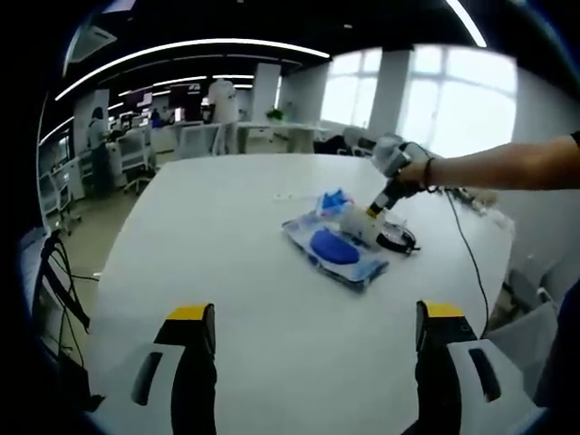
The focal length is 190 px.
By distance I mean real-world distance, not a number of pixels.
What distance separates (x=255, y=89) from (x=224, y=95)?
11.159ft

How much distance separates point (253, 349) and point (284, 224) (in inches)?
10.55

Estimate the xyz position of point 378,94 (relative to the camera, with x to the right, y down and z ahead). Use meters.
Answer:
(1.173, -2.132, 2.526)

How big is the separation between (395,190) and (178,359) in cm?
47.4

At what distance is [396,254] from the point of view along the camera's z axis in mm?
407

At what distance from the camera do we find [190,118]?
89.92 inches

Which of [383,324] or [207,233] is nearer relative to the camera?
[383,324]

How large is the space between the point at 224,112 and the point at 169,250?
2422 mm

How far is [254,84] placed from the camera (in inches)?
170.97

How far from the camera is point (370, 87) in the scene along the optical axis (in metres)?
2.69

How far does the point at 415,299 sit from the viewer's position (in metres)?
0.30

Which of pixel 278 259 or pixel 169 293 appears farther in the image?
pixel 278 259

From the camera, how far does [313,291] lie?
29.7 cm

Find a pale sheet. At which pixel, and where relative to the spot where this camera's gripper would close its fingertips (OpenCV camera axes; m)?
(331, 249), offset (0.049, 0.002, 0.248)

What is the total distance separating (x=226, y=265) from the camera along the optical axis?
1.029 ft

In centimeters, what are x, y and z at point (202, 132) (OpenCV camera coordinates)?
(-87.1, -74.7, 129.5)

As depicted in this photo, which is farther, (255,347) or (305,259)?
(305,259)

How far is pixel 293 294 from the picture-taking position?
0.938 feet
